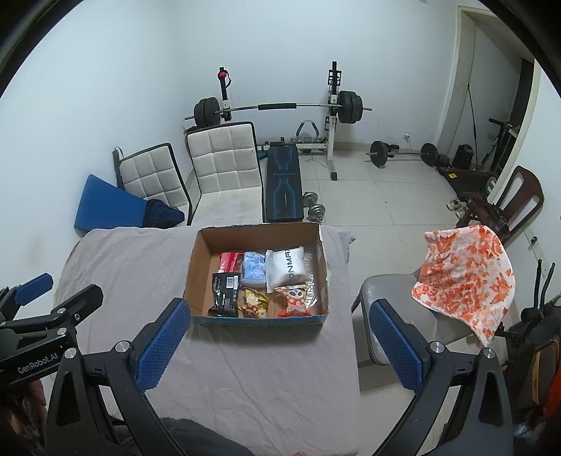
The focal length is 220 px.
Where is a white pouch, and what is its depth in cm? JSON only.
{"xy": [286, 267], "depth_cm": 54.0}
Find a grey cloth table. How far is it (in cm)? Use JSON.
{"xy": [133, 260], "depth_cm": 65.0}
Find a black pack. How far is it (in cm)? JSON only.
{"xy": [226, 291], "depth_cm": 54.2}
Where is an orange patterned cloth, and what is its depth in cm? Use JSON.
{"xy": [463, 277], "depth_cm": 60.5}
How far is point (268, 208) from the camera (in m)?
1.620
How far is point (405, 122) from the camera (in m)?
1.905
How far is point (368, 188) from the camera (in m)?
1.881
